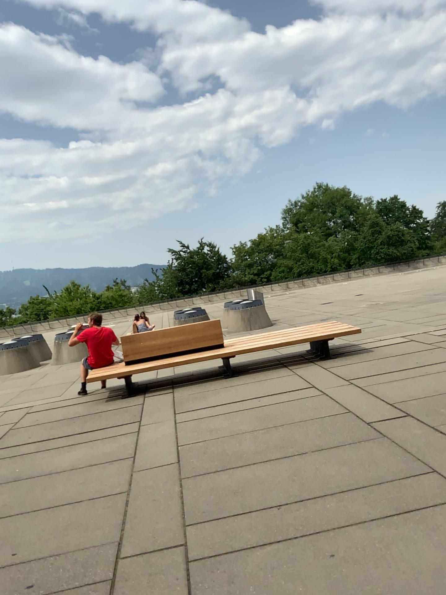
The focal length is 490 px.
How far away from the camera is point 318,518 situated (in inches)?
115

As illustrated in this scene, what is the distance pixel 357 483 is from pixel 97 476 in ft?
6.95

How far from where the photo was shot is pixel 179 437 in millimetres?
4777

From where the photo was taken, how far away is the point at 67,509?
358 centimetres

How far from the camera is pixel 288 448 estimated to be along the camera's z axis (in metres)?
4.05

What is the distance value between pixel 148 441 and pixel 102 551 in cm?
184

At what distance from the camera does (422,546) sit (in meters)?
2.48

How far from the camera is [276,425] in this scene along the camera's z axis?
184 inches

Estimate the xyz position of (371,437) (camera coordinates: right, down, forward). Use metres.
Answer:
(1.20, 1.15, 4.02)

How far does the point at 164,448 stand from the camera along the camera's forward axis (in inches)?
177

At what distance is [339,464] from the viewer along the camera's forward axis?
11.8 ft

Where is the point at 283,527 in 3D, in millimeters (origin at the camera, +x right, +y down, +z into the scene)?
(346, 1347, 2867)

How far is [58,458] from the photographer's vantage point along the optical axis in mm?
4680

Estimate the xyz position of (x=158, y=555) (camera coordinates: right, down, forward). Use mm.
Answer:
(-372, 1466, 2785)
